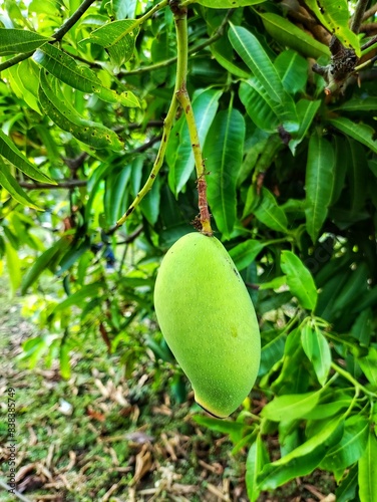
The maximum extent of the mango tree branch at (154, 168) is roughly 10 centimeters.
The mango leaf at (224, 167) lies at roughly 67 centimeters from the camera.
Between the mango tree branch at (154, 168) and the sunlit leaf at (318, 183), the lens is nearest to the mango tree branch.
